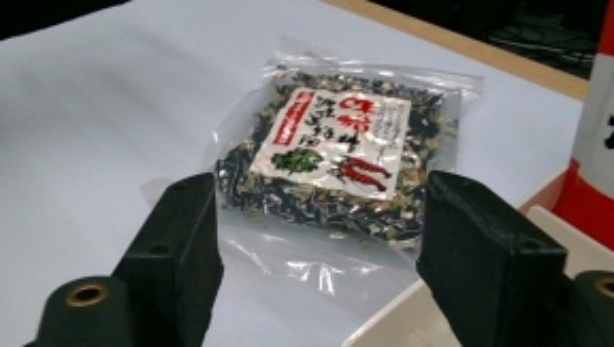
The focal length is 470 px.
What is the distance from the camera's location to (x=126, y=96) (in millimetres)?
425

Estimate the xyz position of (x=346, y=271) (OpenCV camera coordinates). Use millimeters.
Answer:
(22, 57, 269)

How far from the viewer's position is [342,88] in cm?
40.4

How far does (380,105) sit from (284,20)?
0.22 metres

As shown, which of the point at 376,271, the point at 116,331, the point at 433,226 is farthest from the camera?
the point at 376,271

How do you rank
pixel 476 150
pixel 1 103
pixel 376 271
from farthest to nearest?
pixel 1 103 > pixel 476 150 > pixel 376 271

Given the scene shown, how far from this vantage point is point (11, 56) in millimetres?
485

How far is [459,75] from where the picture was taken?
42.0 centimetres

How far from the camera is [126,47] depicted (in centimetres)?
49.7

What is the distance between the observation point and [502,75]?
17.44 inches

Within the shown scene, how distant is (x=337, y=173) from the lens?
32.0 centimetres

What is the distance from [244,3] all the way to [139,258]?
1.850 feet

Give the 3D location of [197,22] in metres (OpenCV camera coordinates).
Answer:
(-0.131, -0.180, 0.544)

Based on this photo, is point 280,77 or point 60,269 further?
point 280,77

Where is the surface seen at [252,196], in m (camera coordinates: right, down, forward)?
(-0.036, 0.016, 0.306)

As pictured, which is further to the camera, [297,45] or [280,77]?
[297,45]

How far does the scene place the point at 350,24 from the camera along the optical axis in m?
0.53

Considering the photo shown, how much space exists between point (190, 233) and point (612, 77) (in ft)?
0.74

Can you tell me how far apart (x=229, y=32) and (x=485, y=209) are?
1.581 ft

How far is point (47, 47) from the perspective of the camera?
0.50 m

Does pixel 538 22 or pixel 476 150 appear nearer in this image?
pixel 476 150

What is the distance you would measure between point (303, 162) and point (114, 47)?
0.30m

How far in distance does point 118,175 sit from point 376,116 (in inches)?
8.09
